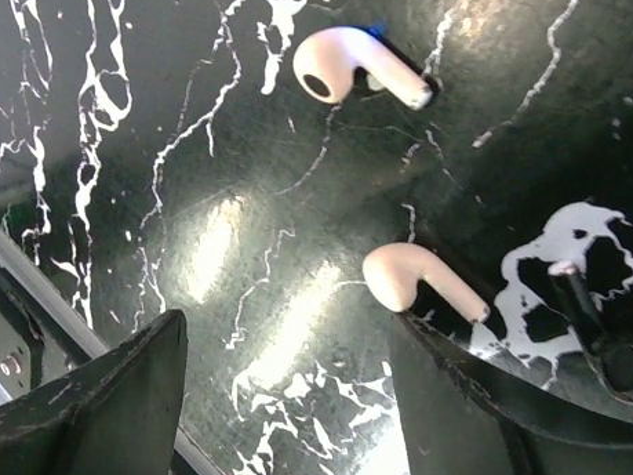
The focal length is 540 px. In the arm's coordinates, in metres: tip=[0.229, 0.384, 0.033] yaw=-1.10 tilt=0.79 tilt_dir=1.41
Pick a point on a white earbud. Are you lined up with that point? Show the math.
White earbud: pixel (396, 267)
Where the gripper would land if it went straight down: (328, 291)
Offset right in the image ≈ 0.027 m
Offset up in the image ≈ 0.019 m
Image right, in the arm's axes = (cos(yaw), sin(yaw)) = (cos(-1.10), sin(-1.10)) = (0.454, -0.891)
Image up, in the arm's axes = (-sin(yaw), cos(yaw)) = (0.891, 0.454)
Move = offset right × image right + offset up × image up = 0.027 × (0.454, -0.891) + 0.019 × (0.891, 0.454) = (0.029, -0.015) m
Goal = tip + move = (0.229, 0.384) + (0.029, -0.015) = (0.258, 0.369) m
Length of the move = √(0.029² + (-0.015)²) = 0.033 m
Lined up (within 0.02 m)? 0.033 ≥ 0.02, so no
